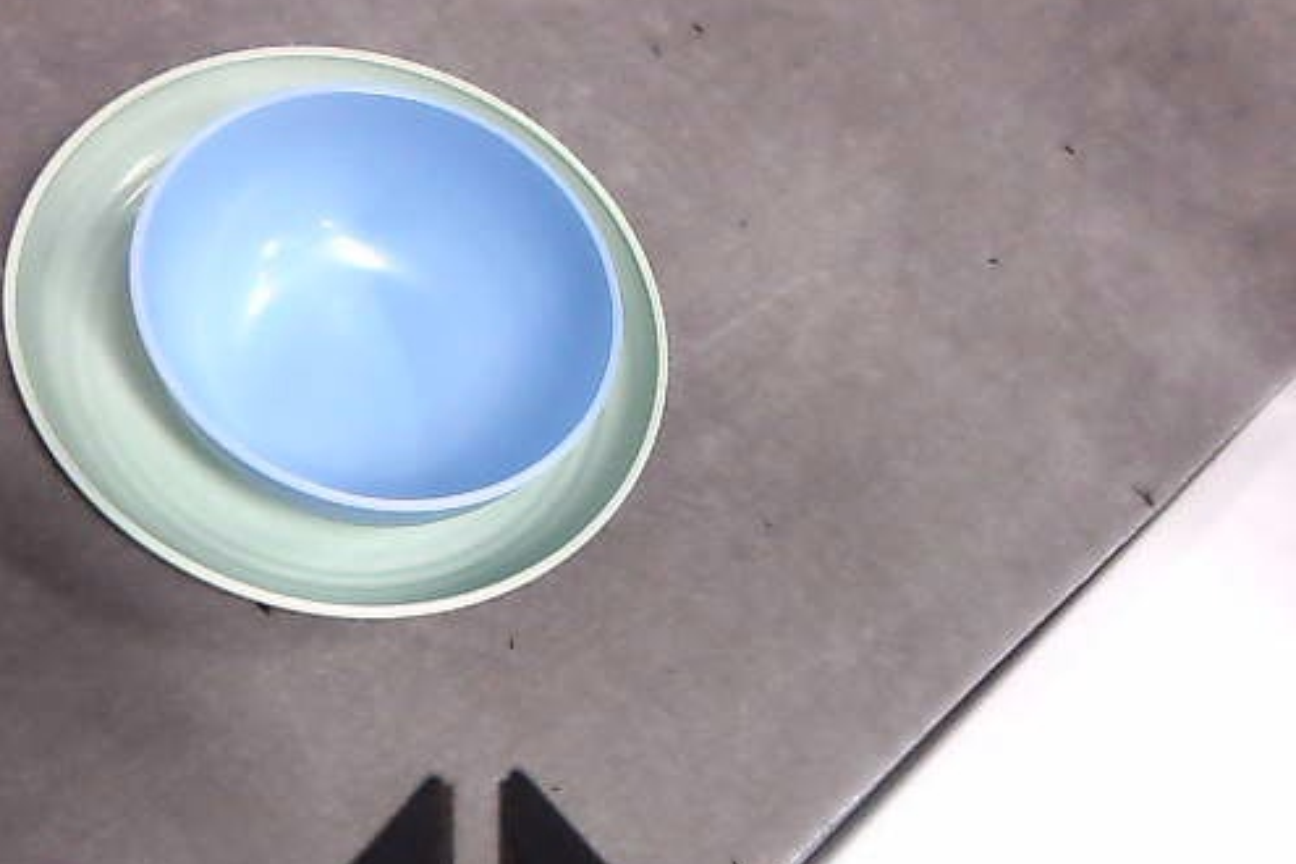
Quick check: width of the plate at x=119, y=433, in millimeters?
About 202 millimeters across.
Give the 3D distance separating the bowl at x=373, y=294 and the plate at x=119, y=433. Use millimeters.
Somewhere around 94 millimeters.
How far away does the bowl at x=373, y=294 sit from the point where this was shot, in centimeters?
About 38.8 centimeters from the camera.
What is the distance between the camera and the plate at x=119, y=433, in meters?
That's 0.348 meters.
